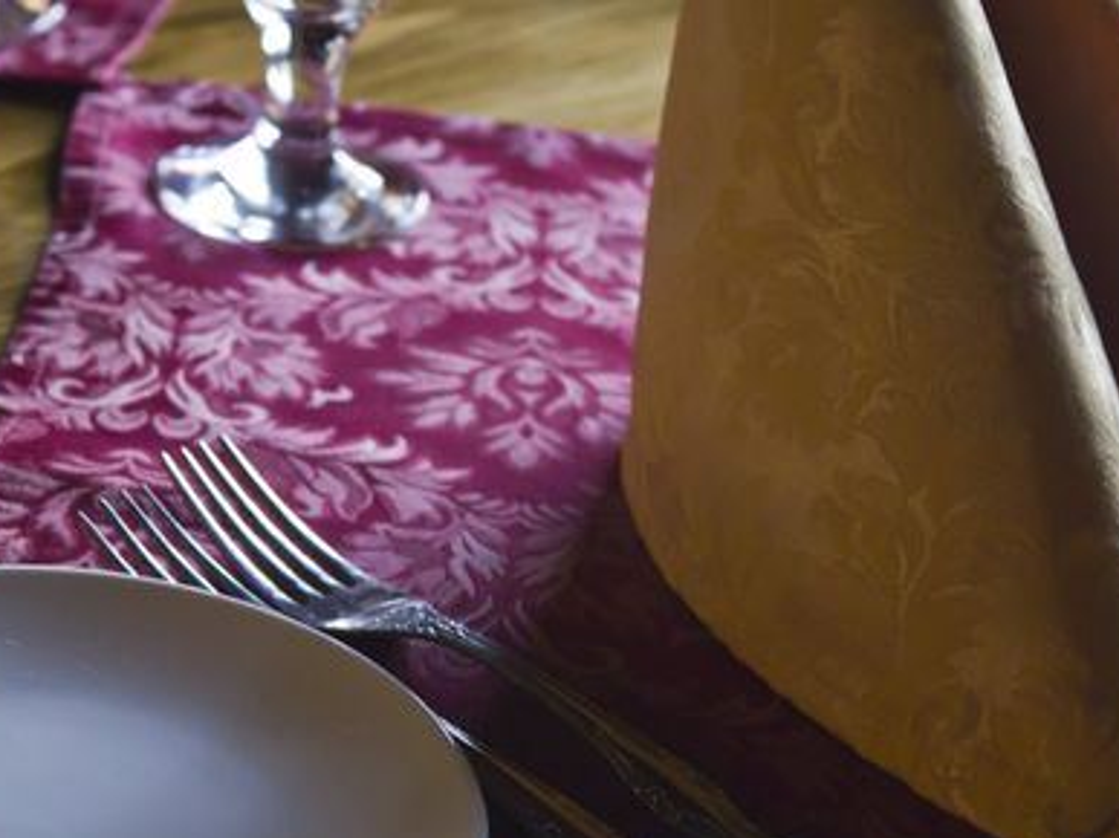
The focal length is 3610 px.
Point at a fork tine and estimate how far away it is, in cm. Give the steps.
Location: (226, 541)
Opposite edges: (163, 455), (279, 605)
Size in the image = √((279 − 163)² + (605 − 455)²) = 190 px
Physical size ≈ 3.9 cm
Distance = focal length × physical size ÷ size in the image = 3610 × 3.9 ÷ 190 = 74.1 cm
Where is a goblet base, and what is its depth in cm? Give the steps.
Location: (287, 195)
Opposite edges: (157, 186), (426, 206)
Size in the image = √((426 − 157)² + (206 − 186)²) = 270 px
Physical size ≈ 7.3 cm
Distance = focal length × physical size ÷ size in the image = 3610 × 7.3 ÷ 270 = 97.6 cm
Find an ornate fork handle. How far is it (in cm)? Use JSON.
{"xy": [678, 796], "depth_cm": 69.1}
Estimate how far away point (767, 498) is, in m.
0.731
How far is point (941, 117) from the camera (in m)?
0.697
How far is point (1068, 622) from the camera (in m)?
0.676
